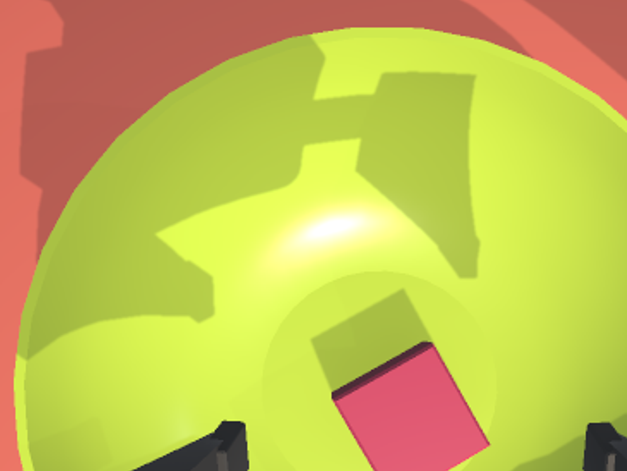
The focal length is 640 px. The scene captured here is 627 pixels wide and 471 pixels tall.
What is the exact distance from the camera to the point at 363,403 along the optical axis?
0.176 m

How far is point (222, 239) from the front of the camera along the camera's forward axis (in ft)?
0.627

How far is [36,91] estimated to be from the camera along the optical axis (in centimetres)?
21.8

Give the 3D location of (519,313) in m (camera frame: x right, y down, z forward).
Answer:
(0.066, 0.025, 0.197)

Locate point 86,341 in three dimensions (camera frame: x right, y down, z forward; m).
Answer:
(-0.062, 0.028, 0.165)

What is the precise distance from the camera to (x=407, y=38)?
0.498 feet

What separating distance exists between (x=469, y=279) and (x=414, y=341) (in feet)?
0.088

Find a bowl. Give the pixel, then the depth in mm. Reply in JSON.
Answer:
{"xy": [354, 263], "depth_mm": 203}

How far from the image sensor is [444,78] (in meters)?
0.165

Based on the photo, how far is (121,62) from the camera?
219mm

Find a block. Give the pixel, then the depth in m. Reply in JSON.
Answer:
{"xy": [409, 420], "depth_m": 0.175}

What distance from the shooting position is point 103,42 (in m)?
0.220

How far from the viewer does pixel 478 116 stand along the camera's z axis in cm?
17.3
